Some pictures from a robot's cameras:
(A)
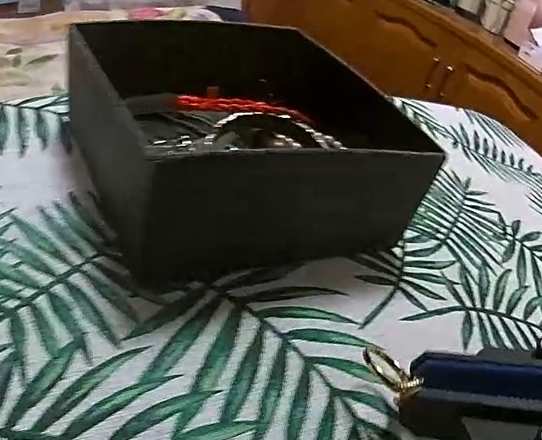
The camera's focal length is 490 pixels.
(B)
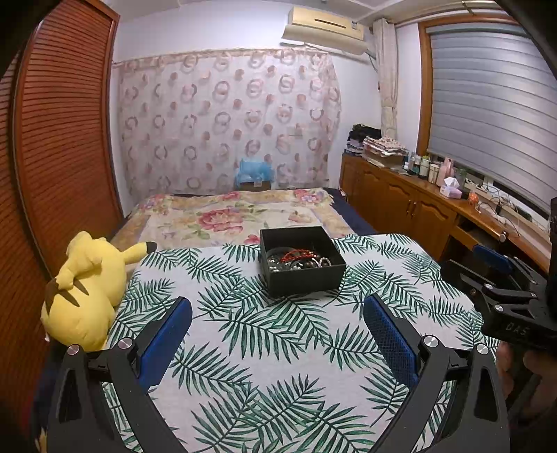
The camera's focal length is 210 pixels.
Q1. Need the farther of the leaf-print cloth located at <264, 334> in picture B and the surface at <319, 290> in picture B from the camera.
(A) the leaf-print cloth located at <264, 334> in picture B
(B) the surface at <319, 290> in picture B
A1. (B)

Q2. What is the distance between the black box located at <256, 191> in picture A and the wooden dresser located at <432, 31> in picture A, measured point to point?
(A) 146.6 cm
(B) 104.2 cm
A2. (A)

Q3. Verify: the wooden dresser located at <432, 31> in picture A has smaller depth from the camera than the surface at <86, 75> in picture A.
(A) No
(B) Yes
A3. (A)

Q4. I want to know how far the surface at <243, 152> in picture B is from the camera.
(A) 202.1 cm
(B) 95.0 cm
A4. (A)

